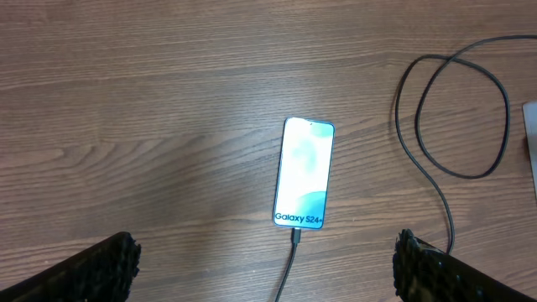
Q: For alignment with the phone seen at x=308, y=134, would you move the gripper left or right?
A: right
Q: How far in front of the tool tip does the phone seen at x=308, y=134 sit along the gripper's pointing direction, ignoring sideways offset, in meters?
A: 0.301
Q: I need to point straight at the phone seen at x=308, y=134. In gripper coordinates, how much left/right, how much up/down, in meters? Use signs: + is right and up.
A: 0.057, -0.082
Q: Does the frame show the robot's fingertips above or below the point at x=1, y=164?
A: below
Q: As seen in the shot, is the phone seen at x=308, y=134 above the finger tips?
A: yes
